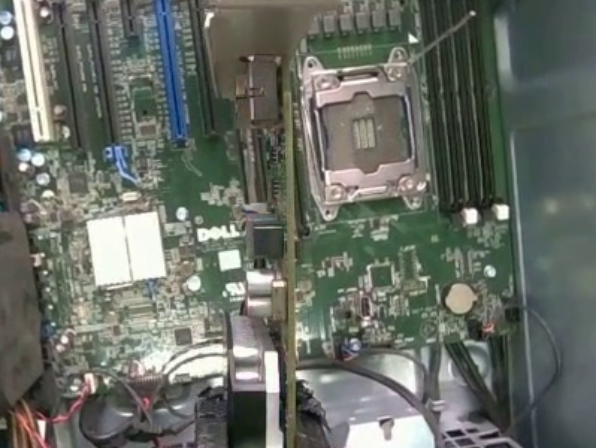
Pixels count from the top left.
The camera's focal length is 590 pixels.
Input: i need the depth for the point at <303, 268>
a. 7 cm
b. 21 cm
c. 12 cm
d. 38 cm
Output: d
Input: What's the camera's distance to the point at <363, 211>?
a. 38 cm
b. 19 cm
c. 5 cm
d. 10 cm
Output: a
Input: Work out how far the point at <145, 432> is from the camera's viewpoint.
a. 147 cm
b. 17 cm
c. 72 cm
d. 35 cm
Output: d
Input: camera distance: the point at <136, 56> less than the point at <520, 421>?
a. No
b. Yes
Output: b
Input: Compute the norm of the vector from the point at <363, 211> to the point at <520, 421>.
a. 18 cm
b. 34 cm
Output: a
